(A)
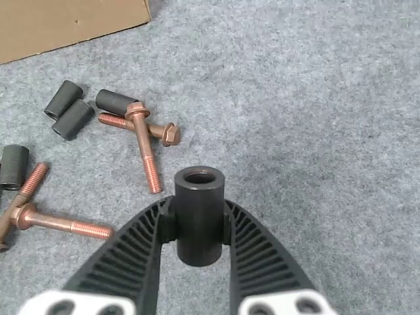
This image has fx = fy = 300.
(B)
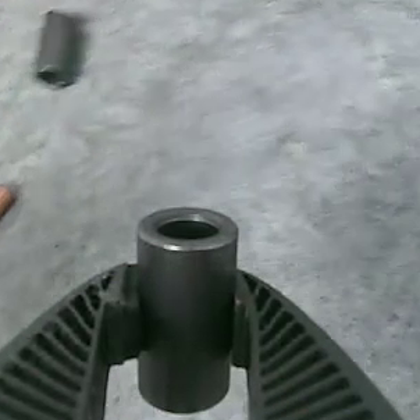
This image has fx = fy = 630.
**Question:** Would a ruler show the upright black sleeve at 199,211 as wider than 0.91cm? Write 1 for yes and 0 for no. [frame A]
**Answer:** 1

